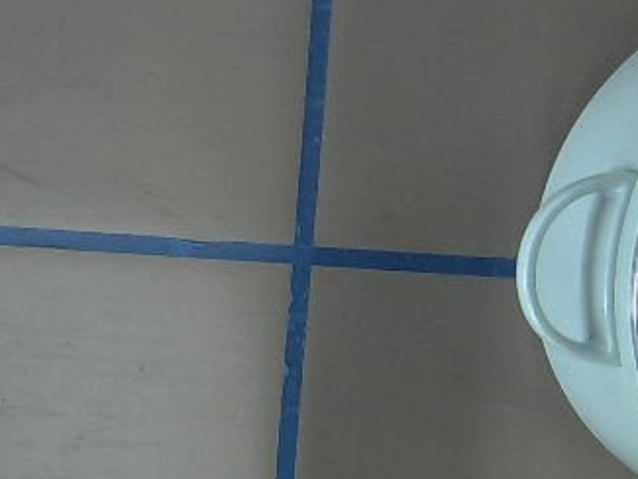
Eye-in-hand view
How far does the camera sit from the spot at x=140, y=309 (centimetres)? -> The depth is 45.7 centimetres.
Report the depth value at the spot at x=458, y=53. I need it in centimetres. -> It's roughly 45.9 centimetres from the lens.
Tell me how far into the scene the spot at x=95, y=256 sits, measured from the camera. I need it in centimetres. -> The spot at x=95, y=256 sits about 45.4 centimetres away.
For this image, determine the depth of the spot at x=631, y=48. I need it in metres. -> Maybe 0.464 metres.
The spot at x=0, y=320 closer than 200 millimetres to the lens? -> no
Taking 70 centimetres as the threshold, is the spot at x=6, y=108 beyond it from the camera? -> no
